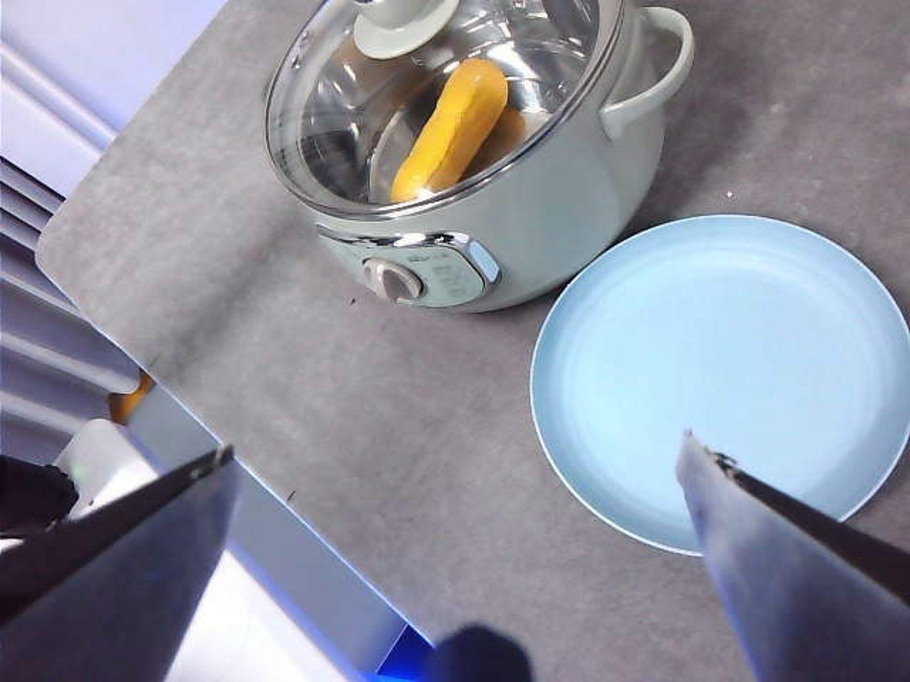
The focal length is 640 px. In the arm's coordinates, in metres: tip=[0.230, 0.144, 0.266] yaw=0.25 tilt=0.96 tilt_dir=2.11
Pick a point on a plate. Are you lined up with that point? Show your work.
Plate: at (737, 330)
Going straight down, the gripper lands at: (639, 617)
Error right in the picture ≈ 0.078 m
Error up in the picture ≈ 0.151 m
Picture right, in the arm's axes = (cos(yaw), sin(yaw)) = (cos(0.25), sin(0.25)) = (0.969, 0.247)
Picture up, in the arm's axes = (-sin(yaw), cos(yaw)) = (-0.247, 0.969)
Move = error right · picture right + error up · picture up = 0.078 · (0.969, 0.247) + 0.151 · (-0.247, 0.969) = (0.038, 0.166) m
New position = tip + move = (0.230, 0.144) + (0.038, 0.166) = (0.268, 0.310) m
Distance to move = √(0.038² + 0.166²) = 0.170 m
Lined up (within 0.02 m)? 0.170 ≥ 0.02, so no
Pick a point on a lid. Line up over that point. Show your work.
Lid: at (349, 112)
Going straight down, the gripper lands at: (639, 617)
Error right in the picture ≈ -0.150 m
Error up in the picture ≈ 0.330 m
Picture right, in the arm's axes = (cos(yaw), sin(yaw)) = (cos(0.25), sin(0.25)) = (0.969, 0.247)
Picture up, in the arm's axes = (-sin(yaw), cos(yaw)) = (-0.247, 0.969)
Move = error right · picture right + error up · picture up = -0.150 · (0.969, 0.247) + 0.330 · (-0.247, 0.969) = (-0.227, 0.283) m
New position = tip + move = (0.230, 0.144) + (-0.227, 0.283) = (0.003, 0.427) m
Distance to move = √((-0.227)² + 0.283²) = 0.363 m
Lined up before the move (within 0.02 m)? 0.363 ≥ 0.02, so no
